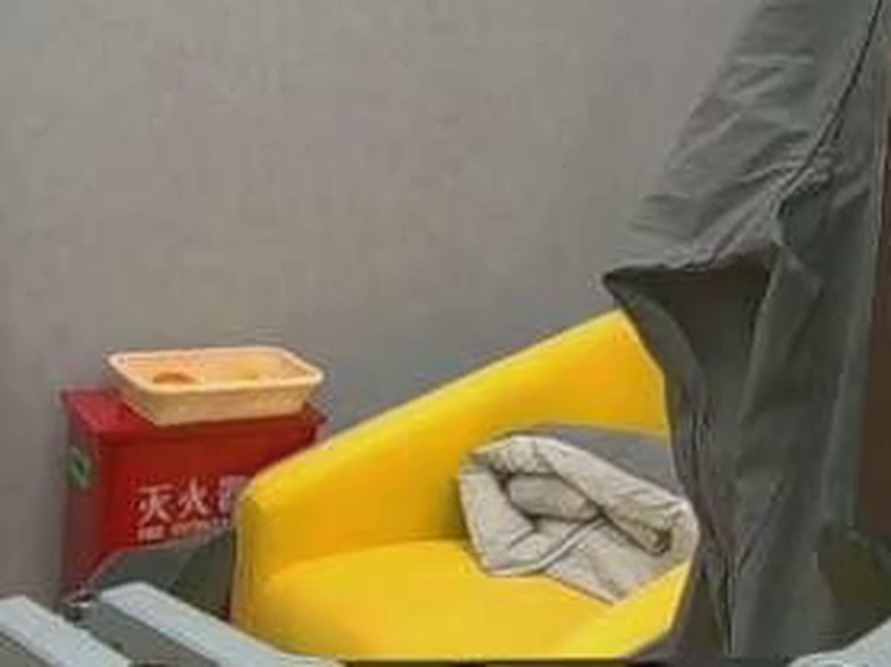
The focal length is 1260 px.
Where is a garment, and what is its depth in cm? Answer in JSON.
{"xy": [547, 509], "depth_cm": 178.0}
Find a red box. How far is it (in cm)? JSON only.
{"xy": [151, 483], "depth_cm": 174.9}
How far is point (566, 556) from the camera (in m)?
1.708
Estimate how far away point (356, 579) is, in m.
1.697
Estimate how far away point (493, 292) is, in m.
2.265
